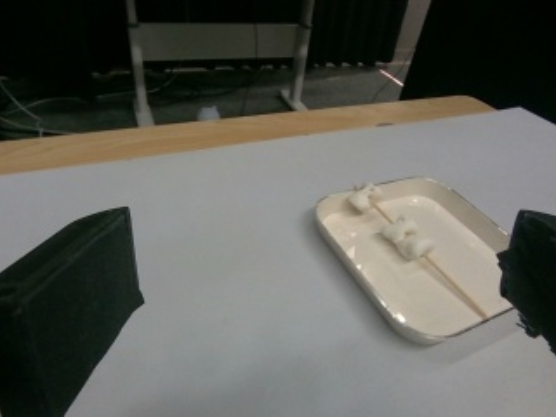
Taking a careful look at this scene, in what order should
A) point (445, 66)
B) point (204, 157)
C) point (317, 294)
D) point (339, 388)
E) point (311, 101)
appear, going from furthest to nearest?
1. point (311, 101)
2. point (445, 66)
3. point (204, 157)
4. point (317, 294)
5. point (339, 388)

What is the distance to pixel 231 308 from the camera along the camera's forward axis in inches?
9.96

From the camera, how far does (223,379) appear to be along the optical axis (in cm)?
21.6

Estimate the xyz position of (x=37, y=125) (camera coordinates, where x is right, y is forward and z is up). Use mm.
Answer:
(-956, 1501, 328)

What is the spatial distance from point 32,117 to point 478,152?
1.673 m

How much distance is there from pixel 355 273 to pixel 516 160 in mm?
322

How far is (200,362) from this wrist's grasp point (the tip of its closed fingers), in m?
0.148

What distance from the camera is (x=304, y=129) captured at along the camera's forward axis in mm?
502

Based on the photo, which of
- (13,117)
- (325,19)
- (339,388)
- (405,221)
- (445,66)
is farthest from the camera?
(325,19)

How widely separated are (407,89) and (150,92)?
1.195 metres

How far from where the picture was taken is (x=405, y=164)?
0.422 metres

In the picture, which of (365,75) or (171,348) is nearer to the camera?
(171,348)

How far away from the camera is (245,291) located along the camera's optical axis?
26.6cm

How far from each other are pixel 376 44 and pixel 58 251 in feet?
8.543

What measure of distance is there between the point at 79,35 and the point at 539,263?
166.2 cm

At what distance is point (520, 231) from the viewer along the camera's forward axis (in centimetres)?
8.1

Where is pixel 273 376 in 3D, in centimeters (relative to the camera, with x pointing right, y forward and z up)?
(-0.3, 22.1, -9.8)

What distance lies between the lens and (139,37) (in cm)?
150.5

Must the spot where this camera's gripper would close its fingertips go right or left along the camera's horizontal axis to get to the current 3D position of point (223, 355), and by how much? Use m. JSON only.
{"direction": "left", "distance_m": 0.044}

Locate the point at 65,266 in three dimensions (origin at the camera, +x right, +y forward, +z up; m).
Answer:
(-0.037, 0.065, -0.010)

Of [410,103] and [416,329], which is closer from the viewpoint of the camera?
[416,329]

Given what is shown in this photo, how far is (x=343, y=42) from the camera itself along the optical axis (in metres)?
2.274

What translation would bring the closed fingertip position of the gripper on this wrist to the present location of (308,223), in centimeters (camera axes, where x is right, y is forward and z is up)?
(1.5, 21.5, -0.5)

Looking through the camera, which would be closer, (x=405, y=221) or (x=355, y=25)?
(x=405, y=221)

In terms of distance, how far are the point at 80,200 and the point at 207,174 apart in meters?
0.113

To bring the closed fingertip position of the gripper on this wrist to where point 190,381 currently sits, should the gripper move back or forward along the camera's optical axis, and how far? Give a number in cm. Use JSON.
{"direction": "forward", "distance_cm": 10.0}

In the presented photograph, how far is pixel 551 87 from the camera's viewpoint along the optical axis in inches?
35.89
